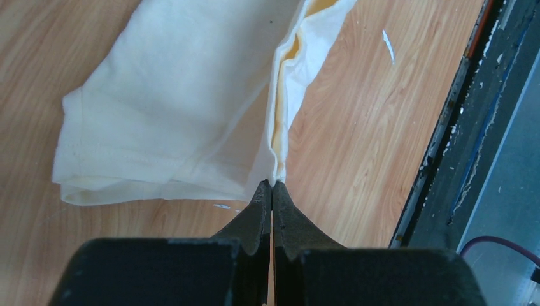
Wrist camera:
<question>Which one's further back, the point at (488, 133) or the point at (114, 152)? Reply in plain English.</question>
<answer>That would be the point at (488, 133).</answer>
<question>the camera and the point at (274, 200) less than 8.4 cm apart? Return a boolean.</question>
<answer>false</answer>
<question>What's the z-distance of the point at (504, 148) from the camera? (in cm) Reply in plain English.</question>
<answer>Close to 39 cm.</answer>
